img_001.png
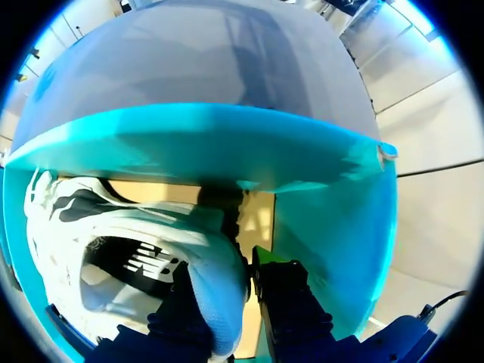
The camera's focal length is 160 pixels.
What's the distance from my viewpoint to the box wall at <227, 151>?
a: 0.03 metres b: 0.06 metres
b

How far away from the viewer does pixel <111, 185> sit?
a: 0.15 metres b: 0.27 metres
a

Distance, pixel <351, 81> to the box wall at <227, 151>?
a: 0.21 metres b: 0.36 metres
b

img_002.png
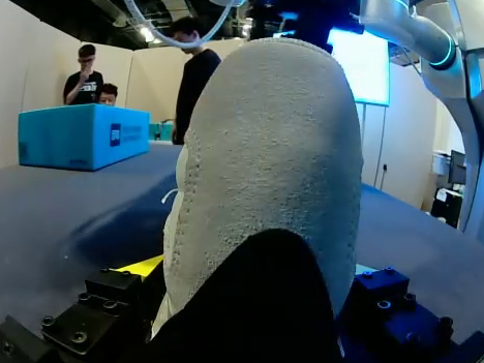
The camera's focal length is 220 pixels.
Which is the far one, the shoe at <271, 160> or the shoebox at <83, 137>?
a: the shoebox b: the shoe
a

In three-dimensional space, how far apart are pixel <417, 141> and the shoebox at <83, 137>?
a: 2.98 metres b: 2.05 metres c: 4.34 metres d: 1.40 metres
a

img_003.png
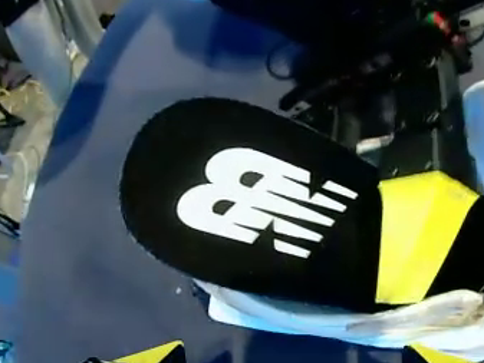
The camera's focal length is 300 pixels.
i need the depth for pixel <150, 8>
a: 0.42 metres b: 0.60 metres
a

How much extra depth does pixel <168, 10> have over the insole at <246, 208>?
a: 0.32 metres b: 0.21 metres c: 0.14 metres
a

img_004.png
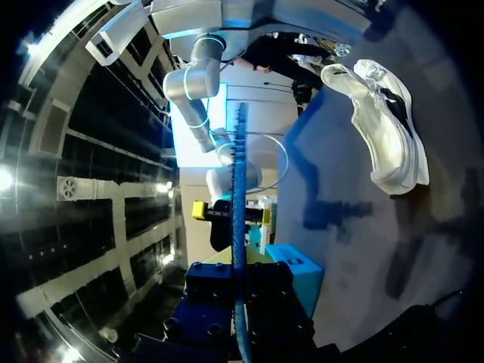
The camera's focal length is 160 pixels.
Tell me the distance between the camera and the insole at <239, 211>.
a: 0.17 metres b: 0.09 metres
b

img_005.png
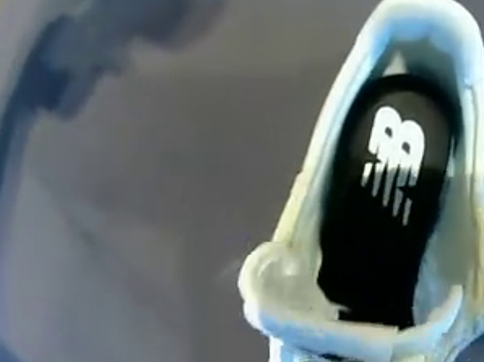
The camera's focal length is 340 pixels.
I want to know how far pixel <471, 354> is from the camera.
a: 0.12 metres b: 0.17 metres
b

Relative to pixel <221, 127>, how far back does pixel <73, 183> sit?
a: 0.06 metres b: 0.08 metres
a

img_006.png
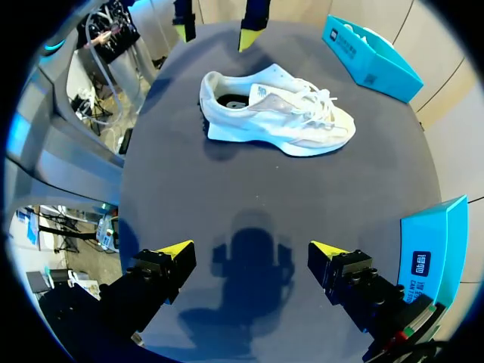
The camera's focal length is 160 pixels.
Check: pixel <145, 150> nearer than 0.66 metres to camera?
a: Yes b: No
a

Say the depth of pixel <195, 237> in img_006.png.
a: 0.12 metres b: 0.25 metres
b

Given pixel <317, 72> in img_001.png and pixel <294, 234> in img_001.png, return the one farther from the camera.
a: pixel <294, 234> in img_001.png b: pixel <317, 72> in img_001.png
b

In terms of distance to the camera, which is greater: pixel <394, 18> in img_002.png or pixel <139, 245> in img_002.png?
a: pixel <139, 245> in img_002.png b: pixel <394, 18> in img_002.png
b

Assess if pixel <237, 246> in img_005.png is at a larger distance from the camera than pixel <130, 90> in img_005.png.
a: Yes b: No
b

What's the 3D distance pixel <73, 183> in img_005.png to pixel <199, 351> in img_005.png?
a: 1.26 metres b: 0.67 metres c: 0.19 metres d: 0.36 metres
c

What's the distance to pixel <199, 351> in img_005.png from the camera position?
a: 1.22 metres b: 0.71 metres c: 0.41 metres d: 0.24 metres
d

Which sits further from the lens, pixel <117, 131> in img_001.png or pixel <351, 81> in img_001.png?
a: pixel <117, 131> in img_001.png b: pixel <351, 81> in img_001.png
b

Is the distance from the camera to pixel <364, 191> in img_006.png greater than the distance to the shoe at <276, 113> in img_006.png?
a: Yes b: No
a

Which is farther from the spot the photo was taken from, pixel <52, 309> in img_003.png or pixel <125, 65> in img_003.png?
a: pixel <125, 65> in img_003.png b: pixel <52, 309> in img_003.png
a

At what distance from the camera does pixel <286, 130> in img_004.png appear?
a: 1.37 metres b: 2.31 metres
b

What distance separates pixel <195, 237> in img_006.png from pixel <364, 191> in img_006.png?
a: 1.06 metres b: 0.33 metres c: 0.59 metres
b

